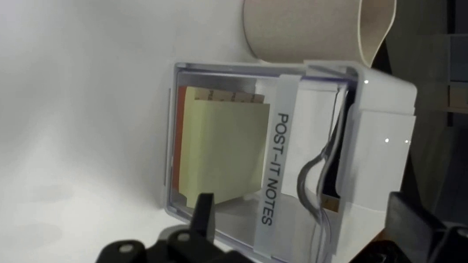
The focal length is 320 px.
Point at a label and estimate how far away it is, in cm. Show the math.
Position in the image: (268, 214)
Opposite edges: (262, 254), (288, 75)
Size in the image = √((288 − 262)² + (254 − 75)²) = 181 px
Actual size ≈ 10.1 cm
Distance = focal length × actual size / size in the image = 320 × 10.1 / 181 = 17.9 cm
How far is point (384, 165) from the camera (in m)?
0.204
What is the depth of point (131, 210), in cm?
23.0
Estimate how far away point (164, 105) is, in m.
0.232
